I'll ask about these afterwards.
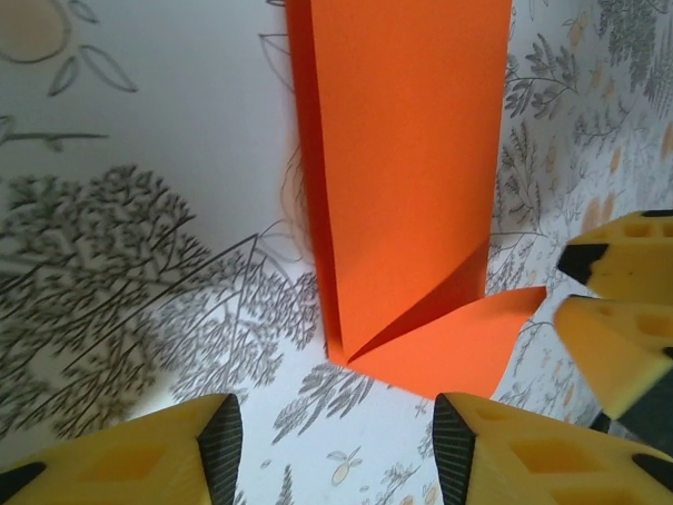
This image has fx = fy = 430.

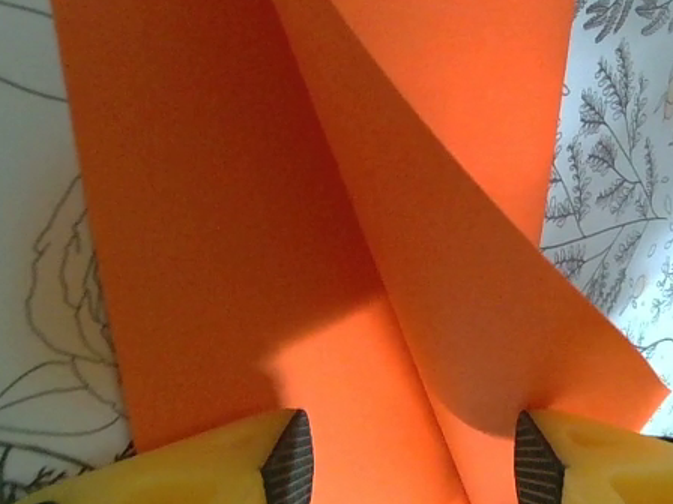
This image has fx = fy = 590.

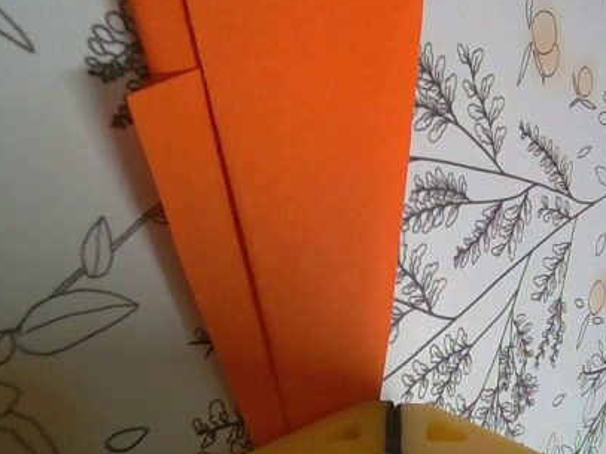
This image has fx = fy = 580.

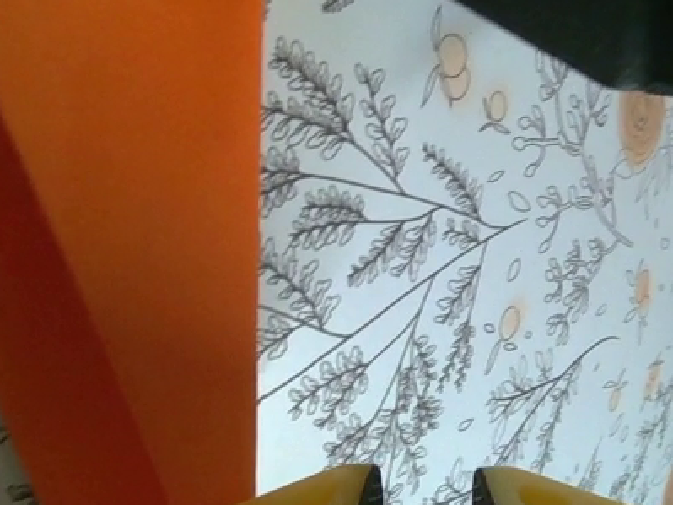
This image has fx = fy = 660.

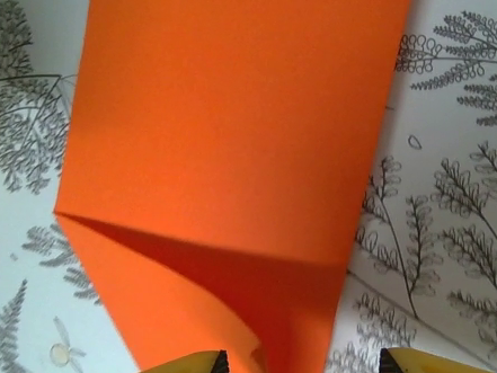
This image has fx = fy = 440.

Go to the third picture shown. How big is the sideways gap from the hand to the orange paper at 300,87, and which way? left 0.012 m
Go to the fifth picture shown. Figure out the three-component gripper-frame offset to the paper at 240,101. left 0.018 m / up 0.044 m / forward 0.057 m
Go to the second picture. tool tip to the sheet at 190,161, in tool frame left 0.029 m / up 0.046 m / forward 0.000 m
